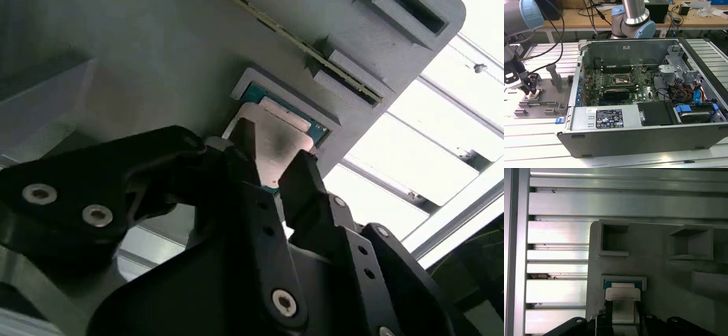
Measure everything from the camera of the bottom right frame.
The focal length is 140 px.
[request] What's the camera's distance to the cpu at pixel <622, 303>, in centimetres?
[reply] ~16.7 centimetres
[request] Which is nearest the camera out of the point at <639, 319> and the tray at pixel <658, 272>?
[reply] the point at <639, 319>
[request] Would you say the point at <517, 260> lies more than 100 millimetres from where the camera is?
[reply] yes
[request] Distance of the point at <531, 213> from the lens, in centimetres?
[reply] ~18.9 centimetres
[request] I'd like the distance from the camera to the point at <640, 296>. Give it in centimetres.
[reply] ~18.2 centimetres
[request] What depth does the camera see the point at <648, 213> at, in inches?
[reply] ~7.7 inches
